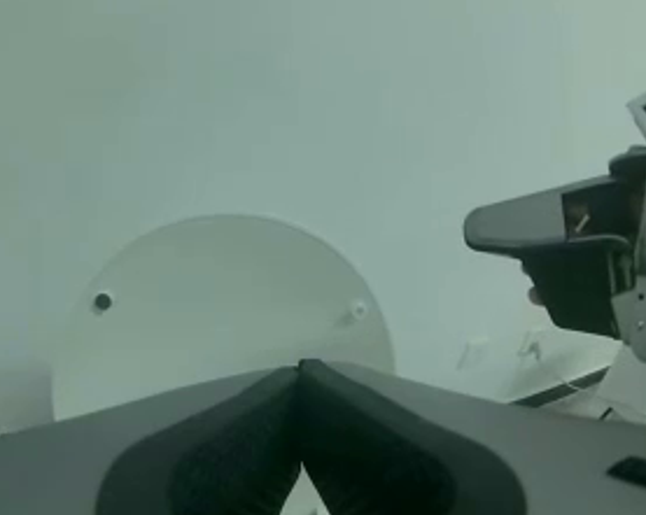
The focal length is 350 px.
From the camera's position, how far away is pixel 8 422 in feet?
2.106

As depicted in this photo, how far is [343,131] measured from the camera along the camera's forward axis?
0.562 meters

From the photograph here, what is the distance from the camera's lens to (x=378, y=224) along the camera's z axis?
65.7 centimetres

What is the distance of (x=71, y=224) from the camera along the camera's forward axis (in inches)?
19.90

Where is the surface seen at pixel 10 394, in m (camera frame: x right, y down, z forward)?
(-0.685, 0.340, 0.612)

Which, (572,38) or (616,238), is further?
(572,38)

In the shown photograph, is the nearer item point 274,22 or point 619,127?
point 274,22

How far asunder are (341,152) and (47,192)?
0.502m

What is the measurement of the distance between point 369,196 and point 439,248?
20.4cm

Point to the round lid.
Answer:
(220, 304)

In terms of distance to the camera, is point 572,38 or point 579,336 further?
point 579,336

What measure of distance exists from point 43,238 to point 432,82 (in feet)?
2.432

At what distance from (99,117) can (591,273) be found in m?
0.608

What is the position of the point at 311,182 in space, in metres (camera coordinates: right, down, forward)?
(-0.019, -0.127, 0.586)

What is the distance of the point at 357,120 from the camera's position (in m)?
0.560

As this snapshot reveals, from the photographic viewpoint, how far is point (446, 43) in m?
0.539

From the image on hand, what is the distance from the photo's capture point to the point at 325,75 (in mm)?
514

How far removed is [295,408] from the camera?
109mm
